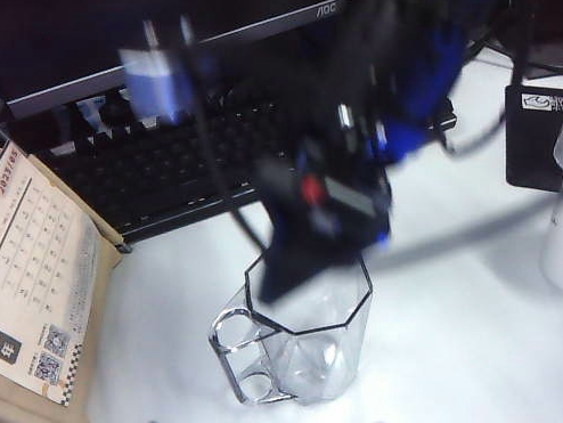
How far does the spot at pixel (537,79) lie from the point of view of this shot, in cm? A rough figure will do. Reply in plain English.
The distance between the lens and the spot at pixel (537,79) is 67 cm.

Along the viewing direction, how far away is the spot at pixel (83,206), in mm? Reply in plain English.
The spot at pixel (83,206) lies at roughly 451 mm from the camera.

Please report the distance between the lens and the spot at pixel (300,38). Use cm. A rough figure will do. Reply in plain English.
From the viewpoint of this photo, the spot at pixel (300,38) is 63 cm away.

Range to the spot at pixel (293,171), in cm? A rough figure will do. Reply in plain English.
Relative to the camera, the spot at pixel (293,171) sits at a depth of 21 cm.

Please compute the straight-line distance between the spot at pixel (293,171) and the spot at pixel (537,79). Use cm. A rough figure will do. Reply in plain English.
The segment joining the spot at pixel (293,171) and the spot at pixel (537,79) has a length of 59 cm.

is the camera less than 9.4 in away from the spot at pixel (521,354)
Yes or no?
no

